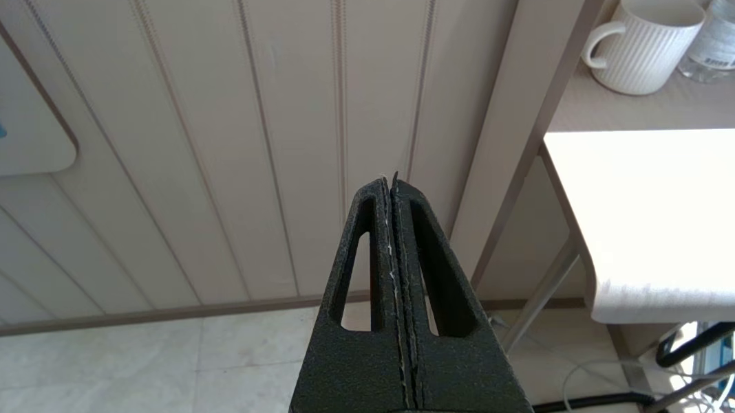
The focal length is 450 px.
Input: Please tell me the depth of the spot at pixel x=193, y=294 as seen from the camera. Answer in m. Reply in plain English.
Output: Roughly 1.056 m.
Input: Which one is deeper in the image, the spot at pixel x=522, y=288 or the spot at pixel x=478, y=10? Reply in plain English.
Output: The spot at pixel x=522, y=288, by depth.
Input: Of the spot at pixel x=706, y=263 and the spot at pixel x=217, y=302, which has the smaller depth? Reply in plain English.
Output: Going with the spot at pixel x=706, y=263.
